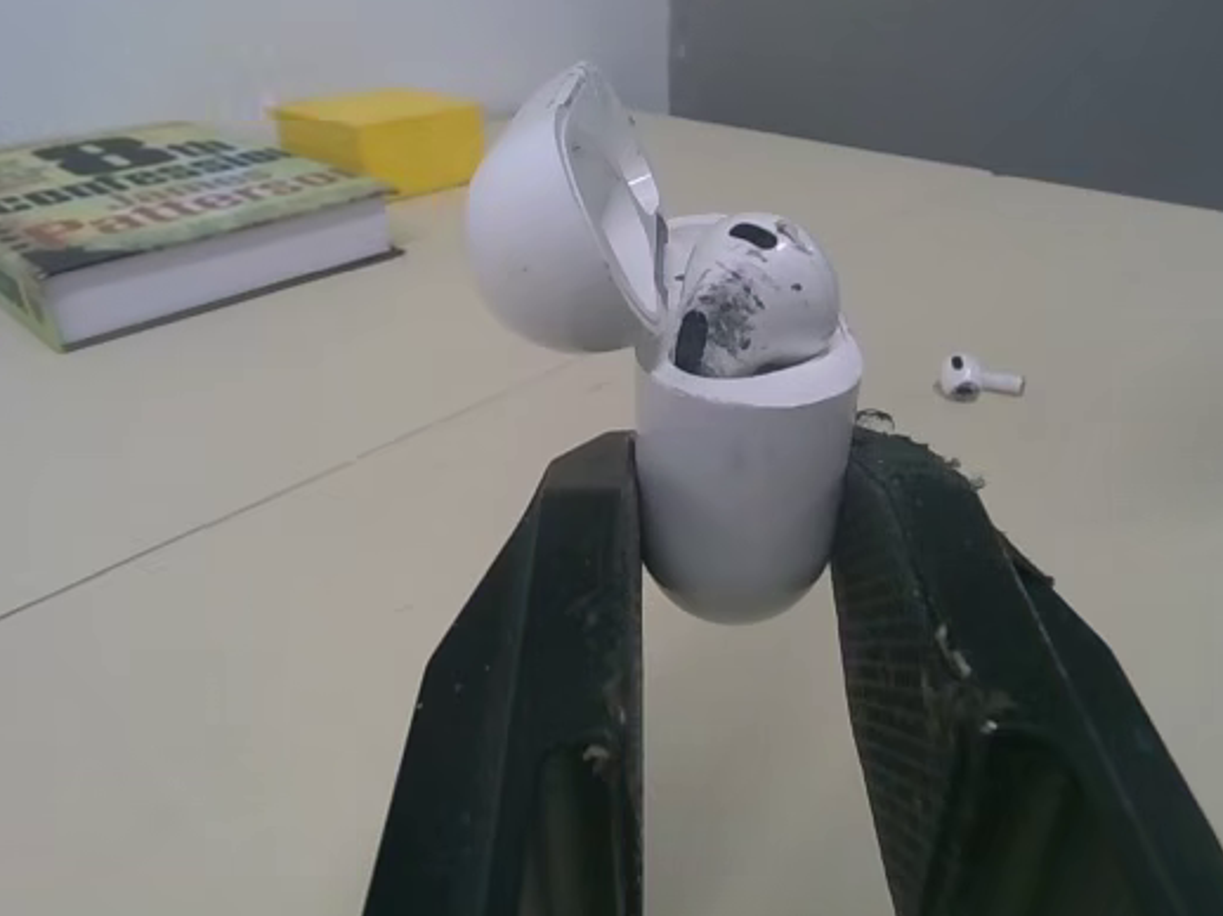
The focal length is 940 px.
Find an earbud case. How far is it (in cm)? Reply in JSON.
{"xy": [577, 256], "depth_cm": 6.9}
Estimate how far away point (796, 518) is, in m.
0.081
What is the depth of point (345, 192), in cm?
47.3
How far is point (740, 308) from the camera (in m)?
0.077
